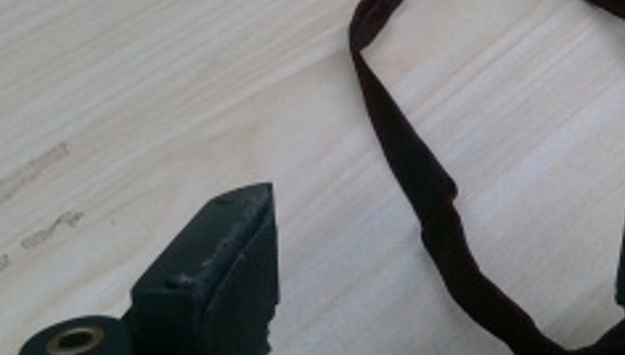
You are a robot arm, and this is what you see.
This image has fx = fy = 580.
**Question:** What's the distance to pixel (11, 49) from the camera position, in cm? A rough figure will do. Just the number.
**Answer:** 22

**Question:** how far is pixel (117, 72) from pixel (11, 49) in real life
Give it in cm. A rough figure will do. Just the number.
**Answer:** 5

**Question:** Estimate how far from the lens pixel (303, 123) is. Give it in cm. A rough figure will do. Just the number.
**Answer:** 18

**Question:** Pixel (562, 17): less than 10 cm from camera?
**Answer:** No.

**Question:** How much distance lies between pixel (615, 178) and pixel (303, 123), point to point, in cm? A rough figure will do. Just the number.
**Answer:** 9

